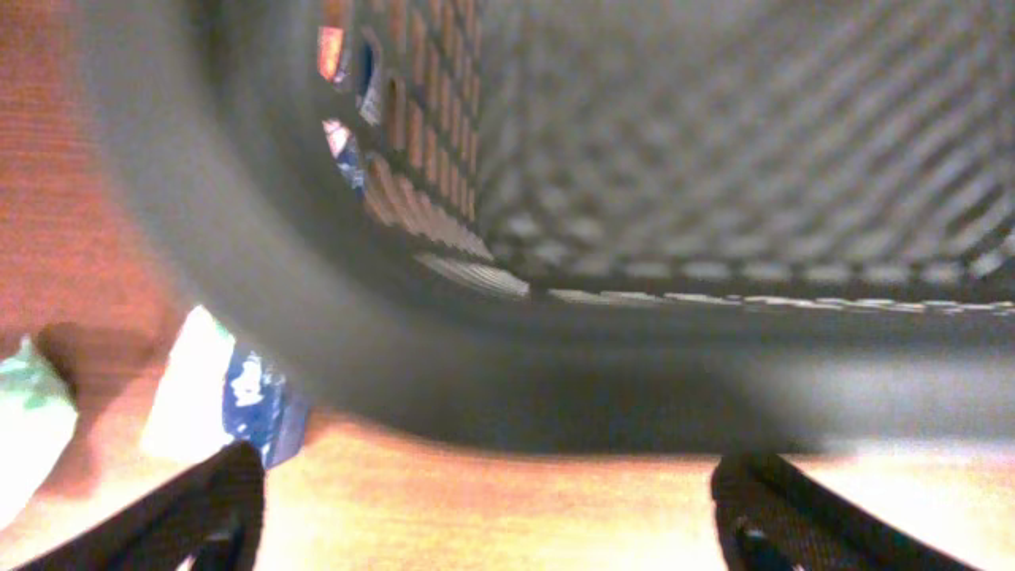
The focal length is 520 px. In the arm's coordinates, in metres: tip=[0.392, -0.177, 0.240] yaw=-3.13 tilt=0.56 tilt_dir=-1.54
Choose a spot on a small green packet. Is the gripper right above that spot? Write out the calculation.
Small green packet: at (37, 403)
Going straight down, the gripper lands at: (509, 380)
Gap right in the picture ≈ -0.284 m
Gap up in the picture ≈ -0.017 m
Picture right, in the arm's axes = (cos(yaw), sin(yaw)) = (cos(-3.13), sin(-3.13)) = (-1.000, -0.012)
Picture up, in the arm's axes = (-sin(yaw), cos(yaw)) = (0.012, -1.000)
Move = gap right × picture right + gap up × picture up = -0.284 × (-1.000, -0.012) + (-0.017) × (0.012, -1.000) = (0.284, 0.020) m
Target = tip + move = (0.392, -0.177) + (0.284, 0.020) = (0.676, -0.157) m
Length of the move = √(0.284² + 0.020²) = 0.285 m
Lined up (within 0.02 m)? 0.285 ≥ 0.02, so no
